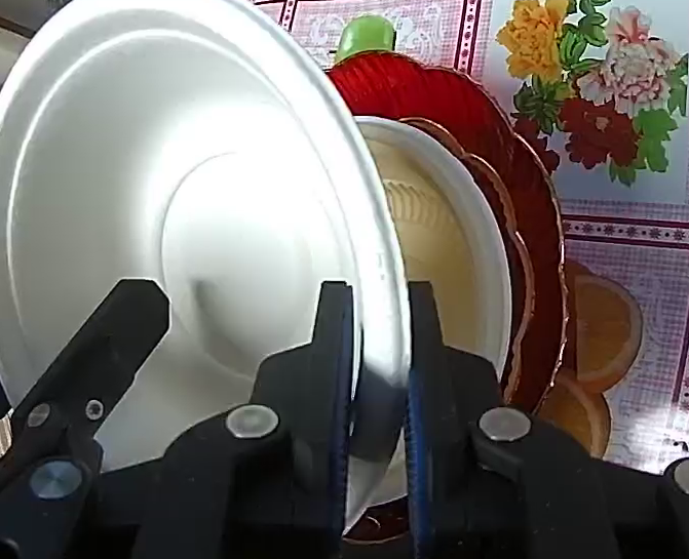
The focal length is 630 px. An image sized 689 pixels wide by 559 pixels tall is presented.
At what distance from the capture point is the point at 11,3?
5.802 feet

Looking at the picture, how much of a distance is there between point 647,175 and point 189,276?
6.62 inches

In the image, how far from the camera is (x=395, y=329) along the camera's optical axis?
0.322 ft

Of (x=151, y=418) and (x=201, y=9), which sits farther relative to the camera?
(x=151, y=418)

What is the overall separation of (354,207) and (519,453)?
0.143 ft

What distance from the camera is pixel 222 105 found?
14.4cm

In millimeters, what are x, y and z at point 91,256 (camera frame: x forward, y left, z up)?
(174, 73, 4)

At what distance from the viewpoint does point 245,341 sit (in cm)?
17.0

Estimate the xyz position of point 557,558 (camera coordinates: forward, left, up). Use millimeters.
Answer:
(61, -22, -31)

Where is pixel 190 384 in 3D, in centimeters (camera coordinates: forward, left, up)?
(17.6, 4.3, -3.1)

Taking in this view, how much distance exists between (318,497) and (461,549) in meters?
0.02

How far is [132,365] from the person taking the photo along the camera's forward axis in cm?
14.9

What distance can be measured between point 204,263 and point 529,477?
118mm

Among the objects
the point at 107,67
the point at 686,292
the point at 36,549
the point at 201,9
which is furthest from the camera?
the point at 686,292

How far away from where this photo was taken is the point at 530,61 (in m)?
0.26

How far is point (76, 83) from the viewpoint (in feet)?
0.46

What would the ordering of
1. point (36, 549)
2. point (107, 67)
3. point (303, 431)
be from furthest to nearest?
1. point (107, 67)
2. point (303, 431)
3. point (36, 549)

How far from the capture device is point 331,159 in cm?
9.7

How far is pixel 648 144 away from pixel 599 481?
18.7 centimetres

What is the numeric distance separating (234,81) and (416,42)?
19.0 centimetres

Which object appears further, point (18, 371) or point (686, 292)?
point (686, 292)

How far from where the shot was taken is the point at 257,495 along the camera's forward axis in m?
0.08

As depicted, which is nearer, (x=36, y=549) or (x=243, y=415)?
(x=36, y=549)
